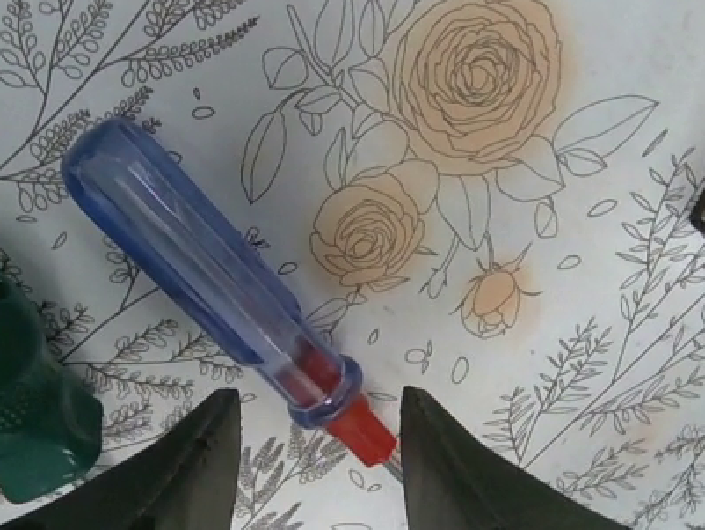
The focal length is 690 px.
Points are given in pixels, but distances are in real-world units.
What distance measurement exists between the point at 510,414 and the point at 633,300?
46 mm

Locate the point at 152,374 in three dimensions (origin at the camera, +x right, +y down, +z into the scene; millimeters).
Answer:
(-49, 27, 167)

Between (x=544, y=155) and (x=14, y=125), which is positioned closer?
(x=14, y=125)

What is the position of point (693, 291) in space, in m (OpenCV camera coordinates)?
(0.092, 0.007, 0.190)

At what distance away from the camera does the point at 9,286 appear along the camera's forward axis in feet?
0.440

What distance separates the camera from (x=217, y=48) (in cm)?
13.9

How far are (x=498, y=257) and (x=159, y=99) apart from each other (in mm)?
88

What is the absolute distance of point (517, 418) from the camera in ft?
0.645

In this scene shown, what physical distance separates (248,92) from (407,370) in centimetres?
8.2

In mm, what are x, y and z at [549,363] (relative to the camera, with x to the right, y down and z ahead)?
(54, 27, 191)

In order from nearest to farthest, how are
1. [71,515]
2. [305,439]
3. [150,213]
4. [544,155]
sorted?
[71,515], [150,213], [544,155], [305,439]

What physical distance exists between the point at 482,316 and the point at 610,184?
0.044m

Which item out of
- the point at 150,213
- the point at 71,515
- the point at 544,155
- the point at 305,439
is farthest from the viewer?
the point at 305,439

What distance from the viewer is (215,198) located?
0.152 meters

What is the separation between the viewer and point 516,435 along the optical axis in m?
0.199

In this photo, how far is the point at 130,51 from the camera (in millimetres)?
136

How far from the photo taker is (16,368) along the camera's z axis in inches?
5.20

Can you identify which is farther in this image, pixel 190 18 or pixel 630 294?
pixel 630 294

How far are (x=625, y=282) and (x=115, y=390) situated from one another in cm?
13.4

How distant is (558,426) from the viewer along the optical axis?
0.661 feet

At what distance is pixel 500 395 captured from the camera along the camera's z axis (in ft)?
0.629

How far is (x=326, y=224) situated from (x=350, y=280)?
0.63 inches

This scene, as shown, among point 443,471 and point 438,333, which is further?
point 438,333
